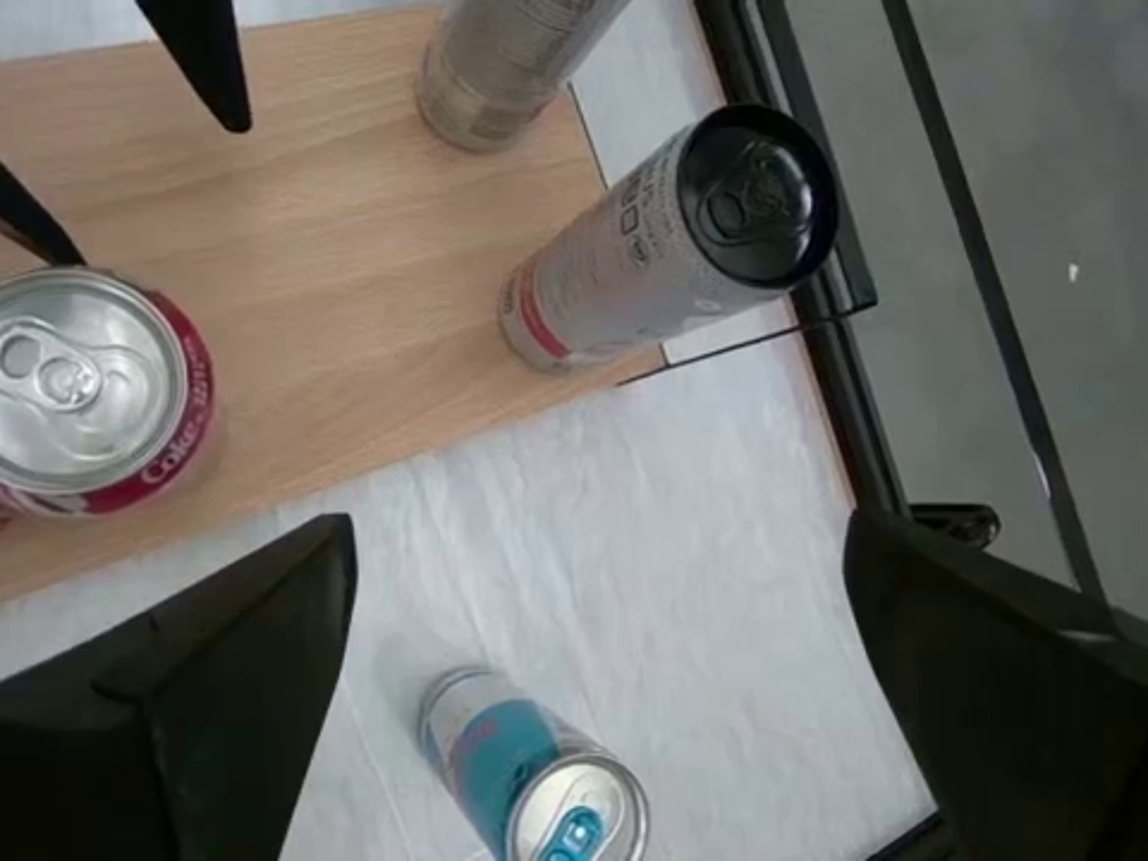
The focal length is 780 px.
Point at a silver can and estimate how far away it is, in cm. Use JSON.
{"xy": [704, 237], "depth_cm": 21.2}
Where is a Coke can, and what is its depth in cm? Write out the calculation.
Pixel: (70, 369)
Edges: (72, 269), (72, 515)
Size in pixels = 515 - 269 = 246 px
Actual size ≈ 6.0 cm
Depth = focal length * actual size / size in pixels = 780 * 6.0 / 246 = 19.0 cm
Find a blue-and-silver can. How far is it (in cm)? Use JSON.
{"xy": [548, 792], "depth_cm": 25.1}
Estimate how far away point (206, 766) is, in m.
0.066
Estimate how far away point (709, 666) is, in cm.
42.5
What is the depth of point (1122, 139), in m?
1.883
